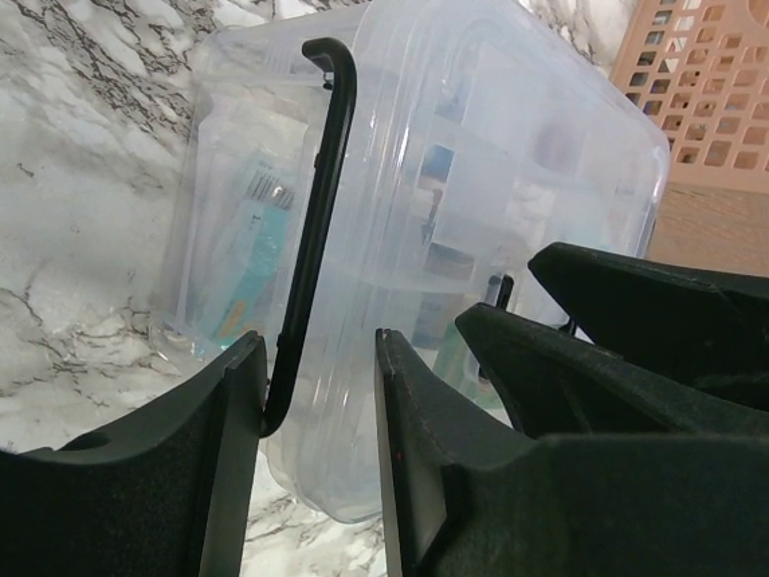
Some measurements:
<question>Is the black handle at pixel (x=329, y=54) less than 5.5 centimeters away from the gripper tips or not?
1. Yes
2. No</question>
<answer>2</answer>
